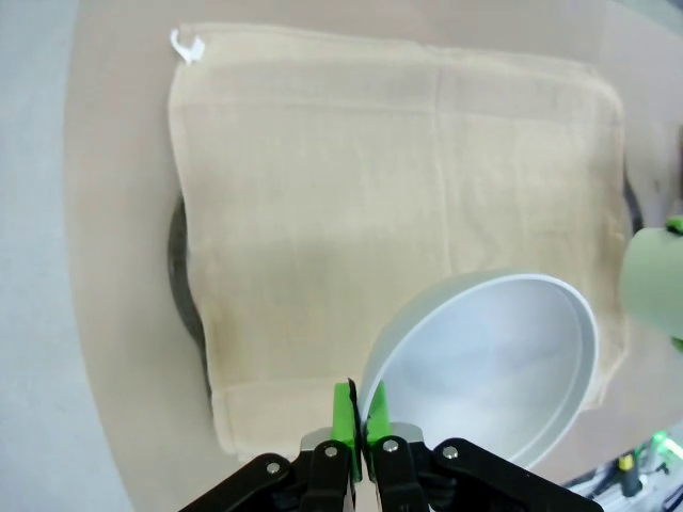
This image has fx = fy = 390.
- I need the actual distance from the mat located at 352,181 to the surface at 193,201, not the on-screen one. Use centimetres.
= 11.8
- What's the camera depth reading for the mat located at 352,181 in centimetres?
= 28.4
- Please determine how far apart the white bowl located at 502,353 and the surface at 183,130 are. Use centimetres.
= 24.8
